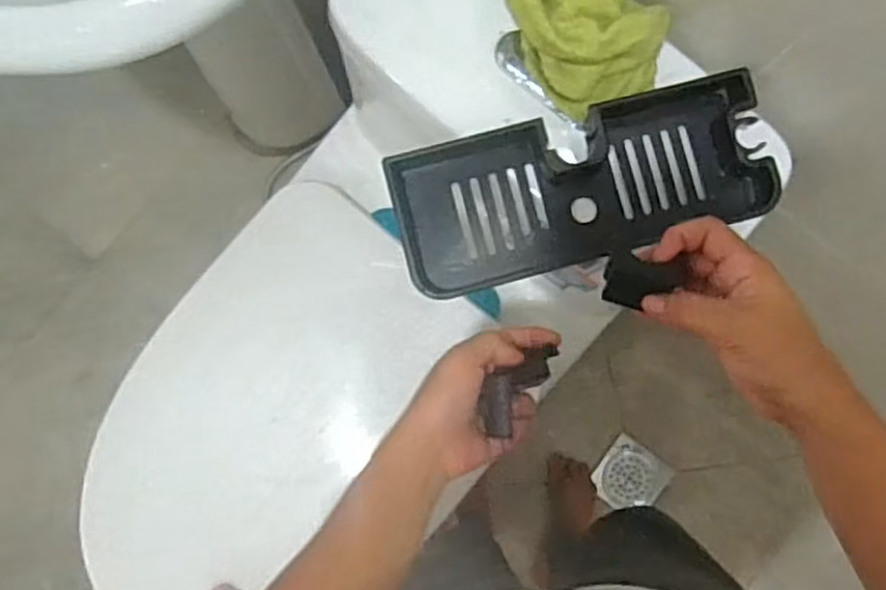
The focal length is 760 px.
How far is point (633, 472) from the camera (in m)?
1.276
